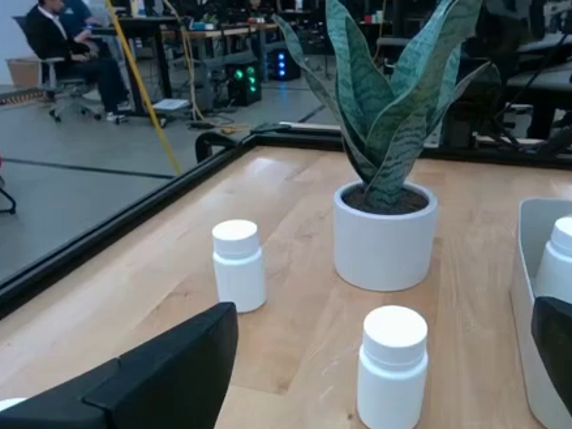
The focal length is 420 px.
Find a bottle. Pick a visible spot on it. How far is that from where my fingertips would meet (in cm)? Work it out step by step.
Where the fingertips would meet: at (382, 312), depth ~ 11.0 cm
Bottle: at (394, 350), depth ~ 22.7 cm
Ahead = object depth - fingertip depth = 22.7 - 11.0 = 11.7 cm
Right of the fingertips ~ 1.7 cm
Down from the fingertips ~ 4.1 cm
Total distance = sqrt(ahead**2 + right**2 + down**2) = sqrt(11.7**2 + 1.7**2 + 4.1**2) = 12.5 cm
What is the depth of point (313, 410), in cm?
27.3
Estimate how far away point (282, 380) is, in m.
0.296
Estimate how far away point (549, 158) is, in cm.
69.3
